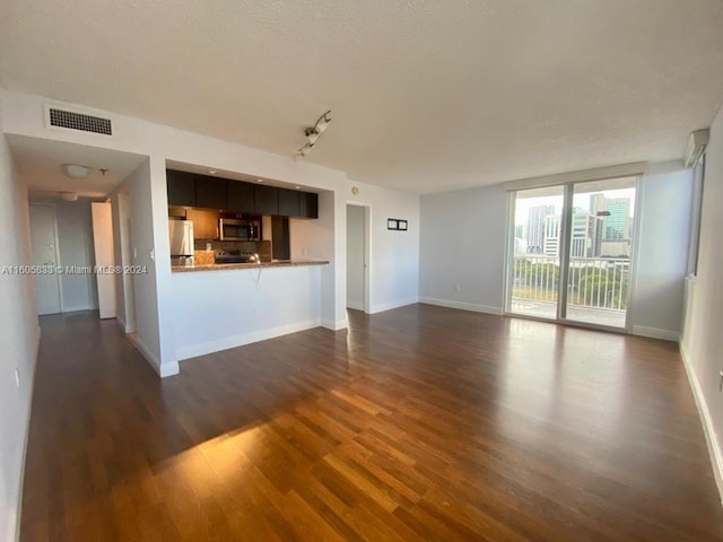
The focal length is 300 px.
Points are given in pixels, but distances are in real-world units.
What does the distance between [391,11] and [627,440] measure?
300cm

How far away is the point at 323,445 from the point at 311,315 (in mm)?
2905

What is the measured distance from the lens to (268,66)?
1.91 m

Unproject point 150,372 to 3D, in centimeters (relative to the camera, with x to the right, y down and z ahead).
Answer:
(-221, 106, 315)

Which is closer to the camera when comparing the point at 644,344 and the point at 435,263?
the point at 644,344

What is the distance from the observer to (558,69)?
1.96m

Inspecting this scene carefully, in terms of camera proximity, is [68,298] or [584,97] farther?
[68,298]

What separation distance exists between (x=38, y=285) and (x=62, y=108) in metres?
5.14

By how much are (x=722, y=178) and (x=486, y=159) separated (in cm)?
218

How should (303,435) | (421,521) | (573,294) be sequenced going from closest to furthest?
(421,521) → (303,435) → (573,294)

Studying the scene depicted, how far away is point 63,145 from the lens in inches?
98.2

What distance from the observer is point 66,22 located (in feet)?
5.04

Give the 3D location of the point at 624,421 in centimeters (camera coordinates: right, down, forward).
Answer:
(198, 114, 227)

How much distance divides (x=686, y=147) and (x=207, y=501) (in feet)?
18.4

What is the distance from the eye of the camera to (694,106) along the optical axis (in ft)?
8.11

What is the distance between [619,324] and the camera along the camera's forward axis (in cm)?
457

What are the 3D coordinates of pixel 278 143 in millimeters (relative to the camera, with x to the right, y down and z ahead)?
(-927, -1418, 3354)

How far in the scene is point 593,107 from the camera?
8.17 ft

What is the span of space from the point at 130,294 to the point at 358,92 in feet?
14.3

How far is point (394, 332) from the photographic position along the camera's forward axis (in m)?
4.57

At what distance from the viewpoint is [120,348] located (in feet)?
12.7

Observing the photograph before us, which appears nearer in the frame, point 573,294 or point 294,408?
point 294,408

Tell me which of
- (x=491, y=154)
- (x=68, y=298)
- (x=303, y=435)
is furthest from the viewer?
(x=68, y=298)
